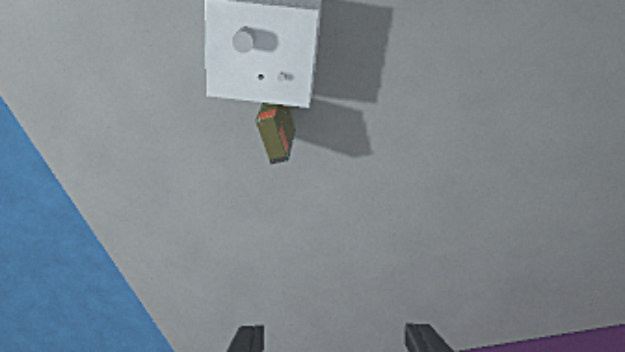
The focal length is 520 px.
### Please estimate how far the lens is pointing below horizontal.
61°

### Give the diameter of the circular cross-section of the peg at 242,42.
1.6 centimetres

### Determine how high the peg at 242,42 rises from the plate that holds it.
1.5 centimetres

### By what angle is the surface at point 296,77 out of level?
0°

